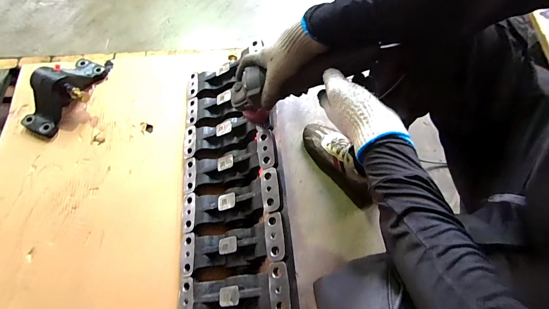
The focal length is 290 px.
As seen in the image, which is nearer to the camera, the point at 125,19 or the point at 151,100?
the point at 151,100

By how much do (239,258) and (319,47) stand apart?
38.6 centimetres

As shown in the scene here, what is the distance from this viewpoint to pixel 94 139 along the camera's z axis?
67.0 cm

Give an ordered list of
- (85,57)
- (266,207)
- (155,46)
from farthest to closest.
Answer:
(155,46)
(85,57)
(266,207)

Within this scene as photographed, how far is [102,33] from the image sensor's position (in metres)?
0.951

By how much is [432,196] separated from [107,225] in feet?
2.023

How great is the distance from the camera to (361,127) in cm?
33.2

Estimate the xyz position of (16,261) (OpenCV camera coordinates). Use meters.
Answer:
(-0.506, 0.210, 0.562)

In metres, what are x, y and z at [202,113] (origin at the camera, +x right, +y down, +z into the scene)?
(-0.171, -0.098, 0.679)

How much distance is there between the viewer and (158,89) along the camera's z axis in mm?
737

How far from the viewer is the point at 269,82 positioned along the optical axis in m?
0.457

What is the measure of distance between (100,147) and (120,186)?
10.8 cm

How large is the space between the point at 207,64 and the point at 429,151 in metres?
0.676

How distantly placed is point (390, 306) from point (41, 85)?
0.814 meters

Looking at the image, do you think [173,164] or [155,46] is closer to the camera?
[173,164]

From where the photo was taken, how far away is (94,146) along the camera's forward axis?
2.177ft

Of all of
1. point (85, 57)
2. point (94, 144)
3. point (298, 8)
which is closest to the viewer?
point (94, 144)

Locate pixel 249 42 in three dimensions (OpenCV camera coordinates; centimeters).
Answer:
(-8.5, -38.7, 98.8)

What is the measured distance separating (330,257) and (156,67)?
66.4 cm

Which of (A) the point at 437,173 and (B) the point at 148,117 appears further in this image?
(A) the point at 437,173

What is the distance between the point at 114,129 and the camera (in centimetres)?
68.4

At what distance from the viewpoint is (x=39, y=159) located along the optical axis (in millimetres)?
644

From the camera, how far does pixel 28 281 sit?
1.795ft
